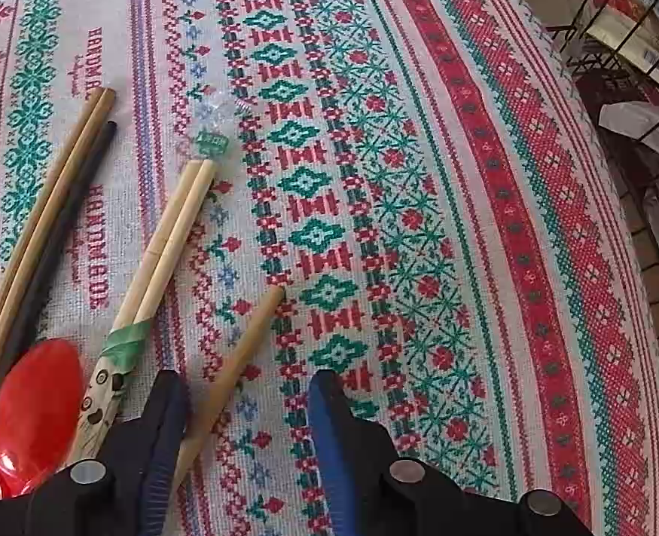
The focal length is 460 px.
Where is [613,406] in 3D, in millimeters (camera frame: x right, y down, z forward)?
(101, 47, 135)

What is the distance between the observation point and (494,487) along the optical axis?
12.6 centimetres

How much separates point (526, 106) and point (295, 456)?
151mm

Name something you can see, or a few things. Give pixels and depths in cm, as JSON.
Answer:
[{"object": "dark stick", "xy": [53, 255], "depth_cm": 12.1}, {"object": "worktop", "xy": [397, 228], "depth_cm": 14.3}, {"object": "red spoon", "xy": [36, 416], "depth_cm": 10.2}, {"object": "single chopstick", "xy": [224, 385], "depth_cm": 12.1}]

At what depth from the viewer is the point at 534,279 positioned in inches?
5.72

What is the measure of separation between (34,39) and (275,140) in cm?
11.0

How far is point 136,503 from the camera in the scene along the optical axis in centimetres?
6.8

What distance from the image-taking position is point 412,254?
0.142 meters

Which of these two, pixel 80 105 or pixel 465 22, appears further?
pixel 465 22

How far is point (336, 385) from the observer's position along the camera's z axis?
11.2 cm

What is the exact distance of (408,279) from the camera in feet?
0.457

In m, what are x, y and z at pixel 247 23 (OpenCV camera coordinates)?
(-0.028, -0.093, 0.157)

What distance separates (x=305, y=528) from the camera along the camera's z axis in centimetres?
11.5

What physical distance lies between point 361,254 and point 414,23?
105mm

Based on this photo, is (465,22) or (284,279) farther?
(465,22)

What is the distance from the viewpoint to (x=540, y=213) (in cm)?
15.2

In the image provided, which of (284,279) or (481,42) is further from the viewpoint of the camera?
(481,42)

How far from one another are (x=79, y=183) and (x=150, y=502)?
0.100 meters
